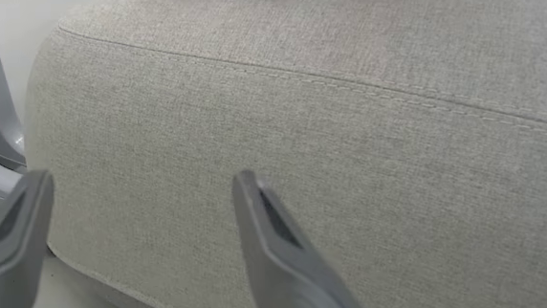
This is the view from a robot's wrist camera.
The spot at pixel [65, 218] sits 385 mm from the camera.
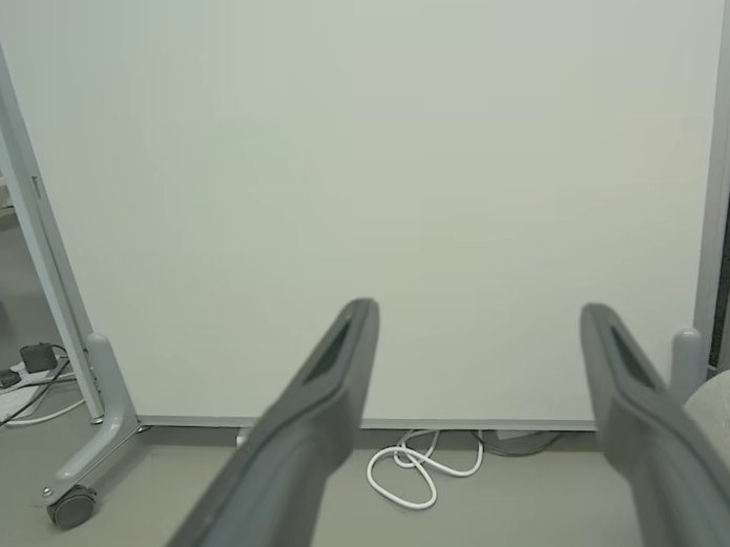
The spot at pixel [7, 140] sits 883 mm from the camera.
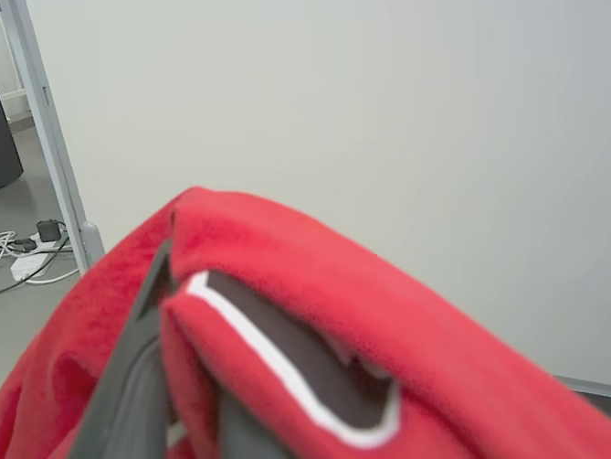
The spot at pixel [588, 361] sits 676 mm from the camera.
